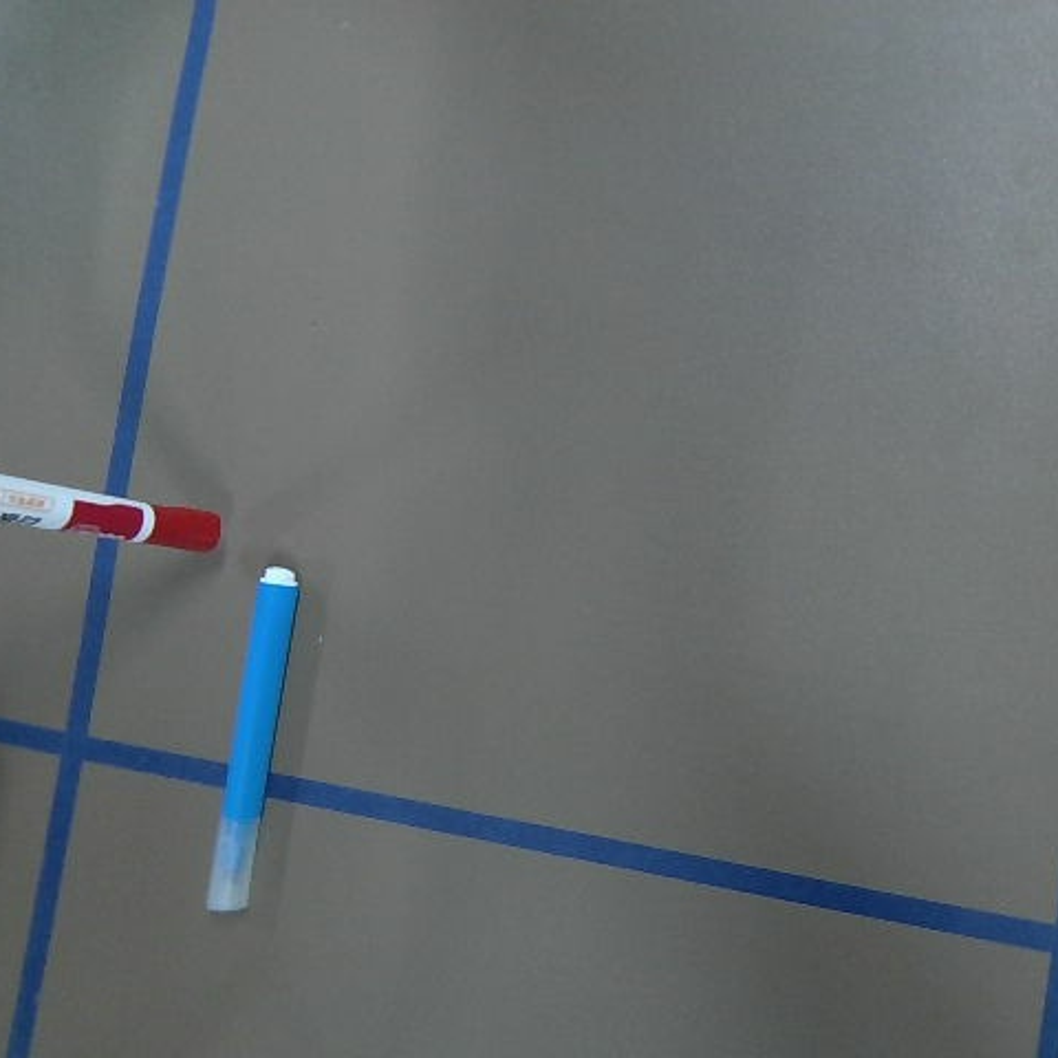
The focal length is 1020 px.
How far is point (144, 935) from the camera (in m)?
0.41
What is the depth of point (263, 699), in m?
0.40
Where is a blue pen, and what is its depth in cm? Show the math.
Pixel: (230, 882)
Endpoints: (225, 911), (282, 567)
Size in pixels = √((282 - 225)² + (911 - 567)²) = 349 px
Real size ≈ 13.6 cm
Depth = focal length · real size / size in pixels = 1020 · 13.6 / 349 = 39.7 cm
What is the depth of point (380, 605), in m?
0.41
